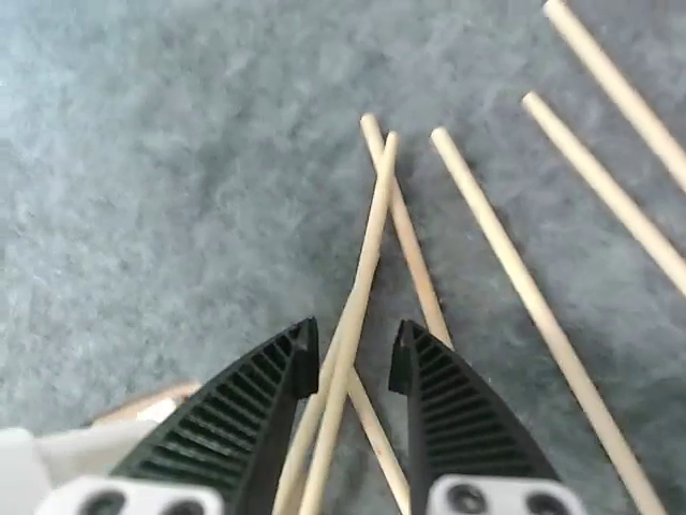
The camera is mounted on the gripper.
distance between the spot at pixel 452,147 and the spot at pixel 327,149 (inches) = 2
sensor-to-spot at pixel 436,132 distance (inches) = 7
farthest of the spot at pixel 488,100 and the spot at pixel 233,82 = spot at pixel 233,82
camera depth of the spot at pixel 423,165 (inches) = 7
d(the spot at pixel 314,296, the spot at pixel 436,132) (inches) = 3
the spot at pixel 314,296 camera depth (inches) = 7
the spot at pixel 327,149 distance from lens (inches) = 8
